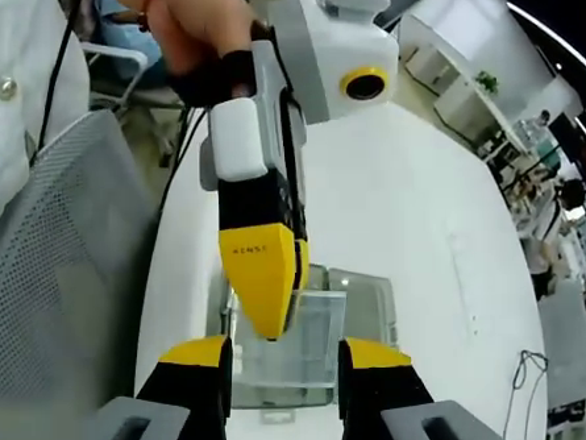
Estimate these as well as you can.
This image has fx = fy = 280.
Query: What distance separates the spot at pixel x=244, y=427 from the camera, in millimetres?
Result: Around 229 mm.
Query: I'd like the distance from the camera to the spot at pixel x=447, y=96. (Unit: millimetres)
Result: Looks like 3261 mm.
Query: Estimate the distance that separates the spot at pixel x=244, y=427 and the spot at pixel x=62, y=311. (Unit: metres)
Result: Estimated: 0.209 m.
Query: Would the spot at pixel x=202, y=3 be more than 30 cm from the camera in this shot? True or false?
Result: false
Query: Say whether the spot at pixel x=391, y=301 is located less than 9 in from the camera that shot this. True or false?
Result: false
